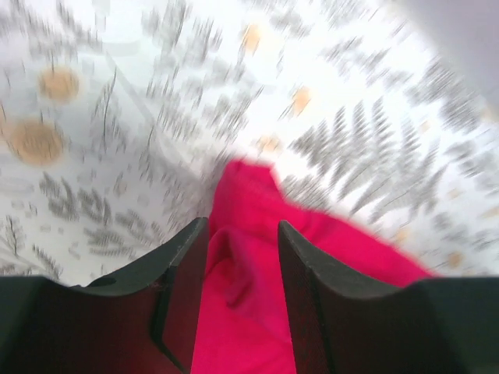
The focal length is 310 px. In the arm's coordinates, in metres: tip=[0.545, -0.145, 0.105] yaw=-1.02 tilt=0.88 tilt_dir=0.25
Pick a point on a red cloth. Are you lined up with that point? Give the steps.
Red cloth: at (243, 338)
Going straight down, the gripper lands at: (212, 212)
Gap right in the image ≈ 0.018 m
Gap up in the image ≈ -0.084 m
Image right, in the arm's axes = (cos(yaw), sin(yaw)) = (cos(-1.02), sin(-1.02)) = (0.523, -0.852)
Image up, in the arm's axes = (-sin(yaw), cos(yaw)) = (0.852, 0.523)
Move = gap right × image right + gap up × image up = 0.018 × (0.523, -0.852) + (-0.084) × (0.852, 0.523) = (-0.062, -0.059) m
Goal = tip + move = (0.545, -0.145) + (-0.062, -0.059) = (0.483, -0.204) m
Distance to move = √((-0.062)² + (-0.059)²) = 0.086 m
Lined up (within 0.02 m)? 0.086 ≥ 0.02, so no
